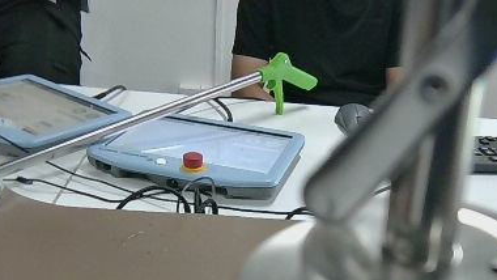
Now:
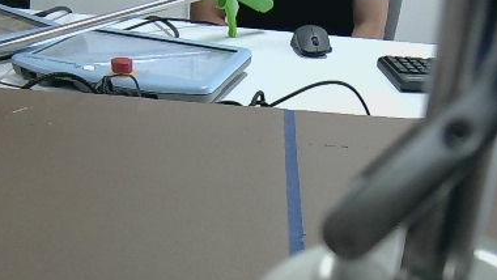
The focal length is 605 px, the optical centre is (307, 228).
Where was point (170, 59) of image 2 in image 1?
[232, 148]
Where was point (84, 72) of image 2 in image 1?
[157, 166]
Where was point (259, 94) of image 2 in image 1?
hidden
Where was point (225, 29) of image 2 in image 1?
[272, 105]
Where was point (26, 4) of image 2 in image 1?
[78, 77]
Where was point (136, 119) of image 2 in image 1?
[236, 242]
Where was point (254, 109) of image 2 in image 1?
hidden
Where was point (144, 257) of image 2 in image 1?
out of view
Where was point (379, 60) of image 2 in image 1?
hidden
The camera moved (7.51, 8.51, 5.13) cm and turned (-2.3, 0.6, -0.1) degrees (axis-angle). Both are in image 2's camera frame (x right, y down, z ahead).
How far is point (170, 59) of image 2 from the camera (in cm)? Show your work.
Same point in image 1: (232, 148)
Lens distortion: small
Corrected for the turn = (232, 148) rotated by (2.3, -0.6, 0.1) degrees = (225, 123)
Parallax in y = 123 - 59 = 64 px
Pixels from centre = 123 - 228 = -105 px
Depth = (focal length * move down - pixels from centre * move ahead) / parallax = (605 * 8.51 - (-105) * 5.13) / 64 = (5148.55 - (-538.65)) / 64 = 5687.2 / 64 = 88.9 cm
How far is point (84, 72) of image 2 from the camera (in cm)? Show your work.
Same point in image 1: (157, 166)
Lens distortion: small
Corrected for the turn = (157, 166) rotated by (2.3, -0.6, 0.1) degrees = (150, 141)
Parallax in y = 141 - 72 = 69 px
Pixels from centre = 141 - 228 = -87 px
Depth = (focal length * move down - pixels from centre * move ahead) / parallax = (605 * 8.51 - (-87) * 5.13) / 69 = (5148.55 - (-446.31)) / 69 = 5594.86 / 69 = 81.1 cm
